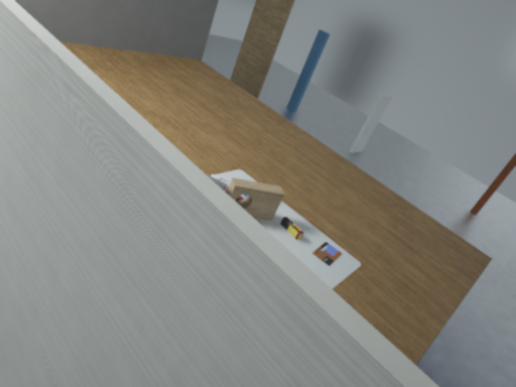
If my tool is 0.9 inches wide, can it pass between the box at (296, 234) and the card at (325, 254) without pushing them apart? yes
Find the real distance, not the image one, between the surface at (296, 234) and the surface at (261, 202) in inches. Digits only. 4.8
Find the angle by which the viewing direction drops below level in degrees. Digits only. 29
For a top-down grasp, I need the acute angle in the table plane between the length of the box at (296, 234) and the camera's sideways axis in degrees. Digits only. 48
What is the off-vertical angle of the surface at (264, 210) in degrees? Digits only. 0
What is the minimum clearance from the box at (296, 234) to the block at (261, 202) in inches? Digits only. 0.8
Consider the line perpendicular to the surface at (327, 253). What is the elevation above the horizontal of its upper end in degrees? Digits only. 90
